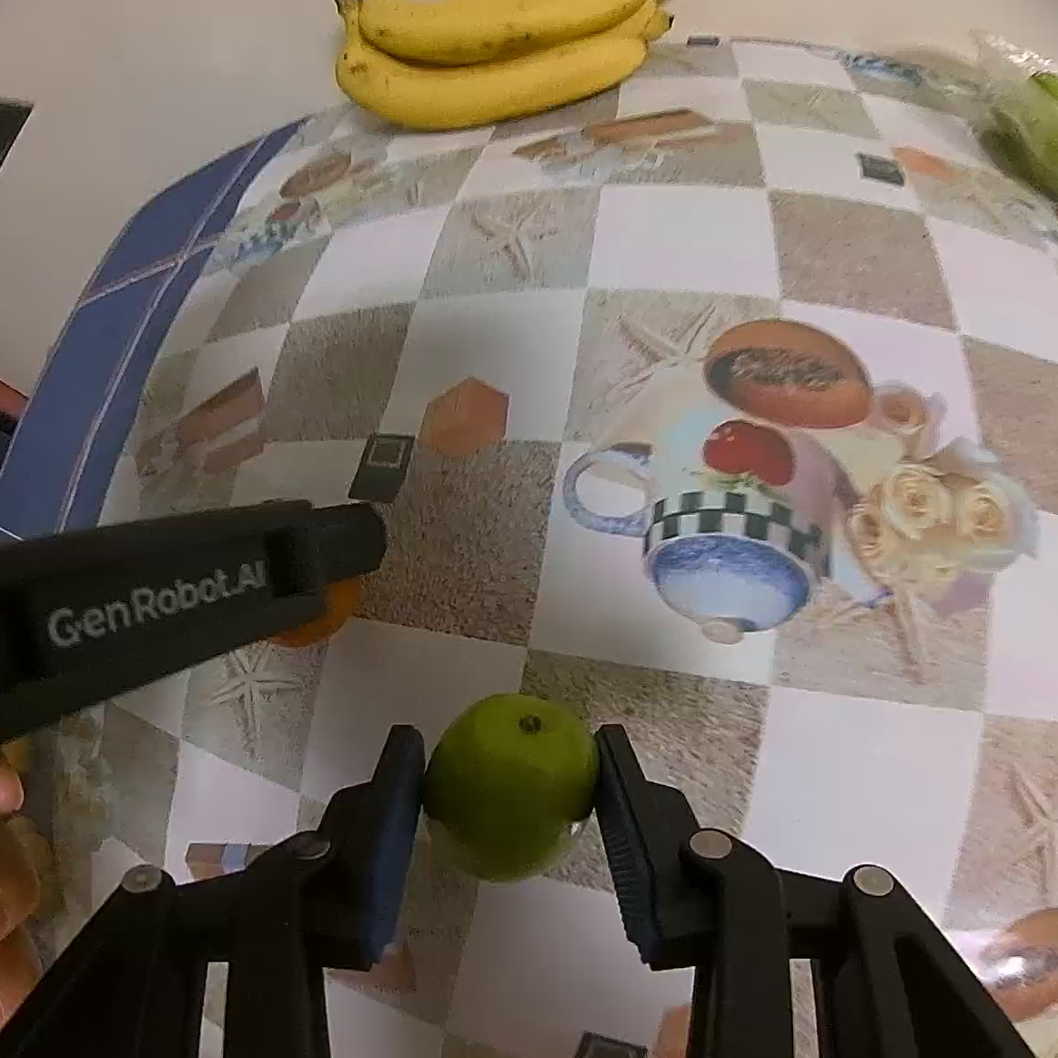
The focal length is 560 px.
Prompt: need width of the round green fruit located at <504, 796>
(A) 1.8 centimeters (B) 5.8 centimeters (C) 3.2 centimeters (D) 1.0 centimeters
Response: (C)

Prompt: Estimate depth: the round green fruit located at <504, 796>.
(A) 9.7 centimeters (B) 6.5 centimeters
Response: (A)

